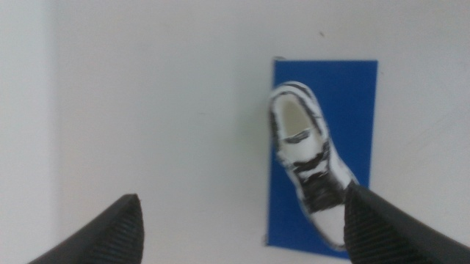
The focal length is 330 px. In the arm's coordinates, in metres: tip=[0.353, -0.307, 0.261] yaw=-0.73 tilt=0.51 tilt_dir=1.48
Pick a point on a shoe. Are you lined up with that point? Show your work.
Shoe: pixel (308, 157)
Spot straight below the gripper: (306, 172)
Gap right in the image ≈ 0.003 m
Gap up in the image ≈ 0.013 m
Image right, in the arm's axes = (cos(yaw), sin(yaw)) = (cos(-0.73), sin(-0.73)) = (0.745, -0.667)
Image up, in the arm's axes = (-sin(yaw), cos(yaw)) = (0.667, 0.745)
Move = gap right × image right + gap up × image up = 0.003 × (0.745, -0.667) + 0.013 × (0.667, 0.745) = (0.011, 0.008) m
Goal = tip + move = (0.353, -0.307) + (0.011, 0.008) = (0.364, -0.299) m
Distance to move = √(0.011² + 0.008²) = 0.014 m
Lined up (within 0.02 m)? 0.014 < 0.02, so yes
